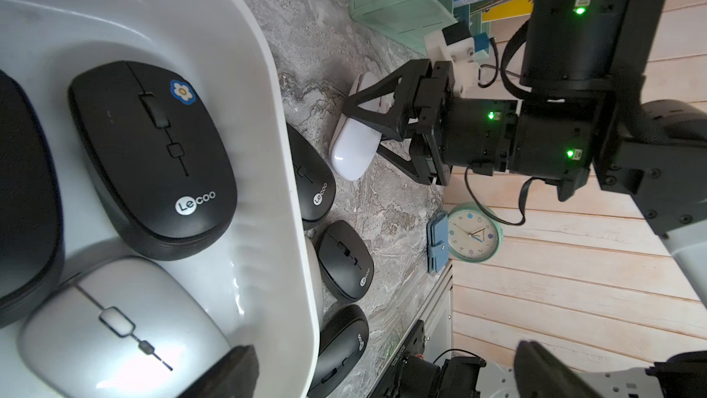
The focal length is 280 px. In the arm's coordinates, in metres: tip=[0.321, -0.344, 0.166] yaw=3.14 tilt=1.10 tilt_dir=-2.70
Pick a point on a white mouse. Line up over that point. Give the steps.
White mouse: at (120, 340)
Where the gripper would land: (175, 277)
Error right in the image ~ -0.032 m
Error up in the image ~ -0.016 m
Image right, in the arm's axes = (cos(yaw), sin(yaw)) = (cos(3.14), sin(3.14)) = (-1.000, 0.002)
Image up, in the arm's axes = (-sin(yaw), cos(yaw)) = (-0.002, -1.000)
Move = error right * image right + error up * image up = -0.032 * (-1.000, 0.002) + (-0.016) * (-0.002, -1.000) = (0.032, 0.016) m
New position = tip + move = (0.321, -0.344) + (0.032, 0.016) = (0.353, -0.328) m
Length of the move = sqrt(0.032**2 + 0.016**2) = 0.036 m
Already lined up (within 0.02 m)? 0.036 >= 0.02, so no
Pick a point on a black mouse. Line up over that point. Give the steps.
Black mouse: at (161, 173)
Where the gripper would land: (175, 277)
Error right in the image ~ -0.014 m
Error up in the image ~ 0.058 m
Image right, in the arm's axes = (cos(yaw), sin(yaw)) = (cos(3.14), sin(3.14)) = (-1.000, 0.002)
Image up, in the arm's axes = (-sin(yaw), cos(yaw)) = (-0.002, -1.000)
Move = error right * image right + error up * image up = -0.014 * (-1.000, 0.002) + 0.058 * (-0.002, -1.000) = (0.014, -0.058) m
New position = tip + move = (0.321, -0.344) + (0.014, -0.058) = (0.335, -0.402) m
Length of the move = sqrt(0.014**2 + (-0.058)**2) = 0.060 m
Already lined up (within 0.02 m)? 0.060 >= 0.02, so no
